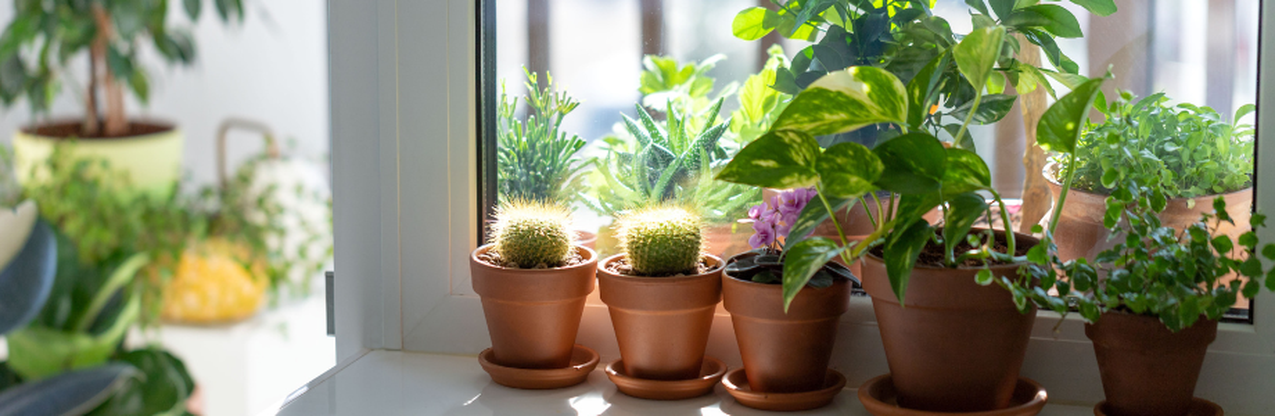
1. Where along the depth axis is the terracotta pot at (1096,205), counting from the camera in mm? Leave out the unit.
796
2. Measure longest side of the terracotta pot at (1096,205). Answer in mm. Leave out the unit.
169
3. Between the pothos plant at (893,165) and the terracotta saucer at (542,376), how far is it in mm? Leave out the unit.
334
